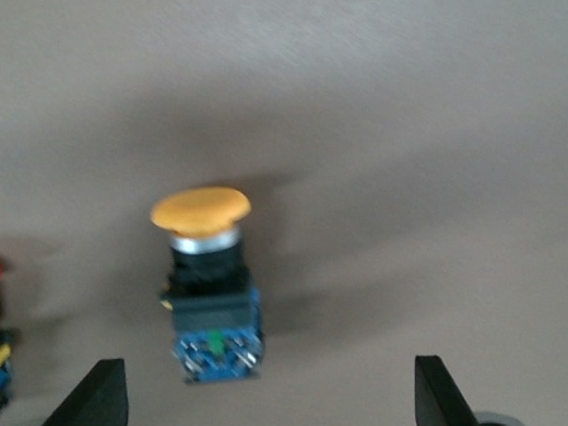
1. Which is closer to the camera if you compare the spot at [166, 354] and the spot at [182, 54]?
The spot at [182, 54].
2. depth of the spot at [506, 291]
Roughly 236 mm.
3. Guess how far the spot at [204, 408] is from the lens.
Roughly 247 mm.
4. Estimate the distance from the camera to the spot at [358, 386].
Roughly 246 mm.
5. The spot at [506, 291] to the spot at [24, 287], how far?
Roughly 227 mm.
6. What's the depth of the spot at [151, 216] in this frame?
Roughly 222 mm.
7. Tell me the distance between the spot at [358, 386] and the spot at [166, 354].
Roughly 95 mm.
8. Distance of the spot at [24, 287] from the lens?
Roughly 229 mm.
